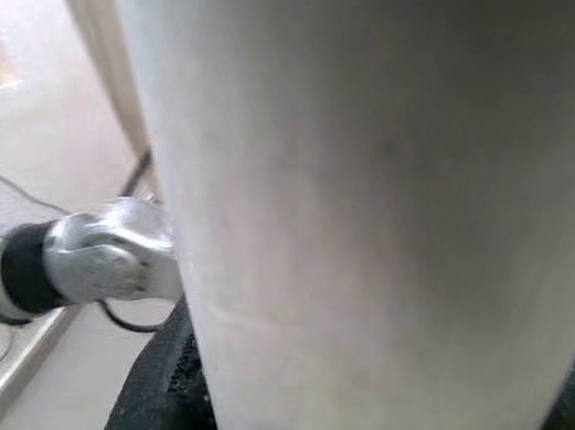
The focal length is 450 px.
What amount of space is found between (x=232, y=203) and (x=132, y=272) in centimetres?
25.8

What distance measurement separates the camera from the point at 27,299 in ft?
1.031

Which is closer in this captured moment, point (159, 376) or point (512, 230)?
point (512, 230)

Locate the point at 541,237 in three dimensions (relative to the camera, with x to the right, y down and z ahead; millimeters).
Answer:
(26, 2, 44)

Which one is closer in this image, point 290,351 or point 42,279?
point 290,351

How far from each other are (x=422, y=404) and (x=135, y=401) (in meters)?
0.040

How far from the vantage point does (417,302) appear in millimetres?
48

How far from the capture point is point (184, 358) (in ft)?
0.222

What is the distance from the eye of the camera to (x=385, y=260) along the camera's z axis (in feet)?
0.152

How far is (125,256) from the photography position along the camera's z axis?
0.287 metres

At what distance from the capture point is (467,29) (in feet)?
0.122

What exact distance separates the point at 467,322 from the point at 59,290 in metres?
0.319

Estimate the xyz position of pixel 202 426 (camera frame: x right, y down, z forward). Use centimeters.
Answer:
(-1.2, 3.0, 6.4)

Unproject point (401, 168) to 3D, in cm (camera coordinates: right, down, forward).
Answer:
(1.1, -0.4, 4.2)

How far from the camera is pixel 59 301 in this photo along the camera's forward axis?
1.041 feet

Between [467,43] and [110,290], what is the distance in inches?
11.72

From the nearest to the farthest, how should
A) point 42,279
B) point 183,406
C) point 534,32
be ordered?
point 534,32, point 183,406, point 42,279

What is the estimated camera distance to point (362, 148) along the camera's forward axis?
0.042 m

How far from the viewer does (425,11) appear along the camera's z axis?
0.037 metres

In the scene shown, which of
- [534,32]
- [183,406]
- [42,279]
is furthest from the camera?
[42,279]
